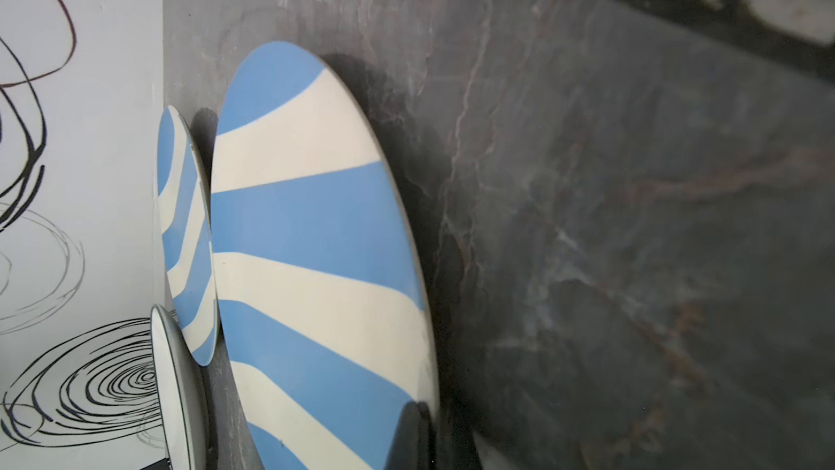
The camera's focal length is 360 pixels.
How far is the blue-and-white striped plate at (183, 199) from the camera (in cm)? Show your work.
Real span ~ 19.8 cm
Opposite edges: (175, 108), (195, 359)
Span in the image = sqrt((195 - 175)**2 + (359 - 108)**2) = 252 px
Depth = focal length * real span / span in the image = 360 * 19.8 / 252 = 28.3 cm
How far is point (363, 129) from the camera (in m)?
0.109
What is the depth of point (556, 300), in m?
0.077
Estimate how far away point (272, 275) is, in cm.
17.2
